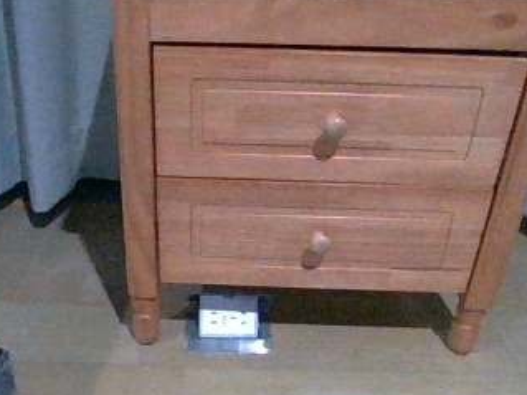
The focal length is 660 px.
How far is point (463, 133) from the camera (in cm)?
67.2
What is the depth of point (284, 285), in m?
0.785
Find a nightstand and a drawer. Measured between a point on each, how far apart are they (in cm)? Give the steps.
Nightstand: pixel (341, 76), depth ~ 64.7 cm
Drawer: pixel (242, 113), depth ~ 67.3 cm
Gap in the image plane ~ 10.1 cm
Depth gap = 67.3 - 64.7 = 2.6 cm
Distance = sqrt(gap in the image plane**2 + depth gap**2) = sqrt(10.1**2 + 2.6**2) = 10.4 cm
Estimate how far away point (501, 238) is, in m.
0.731
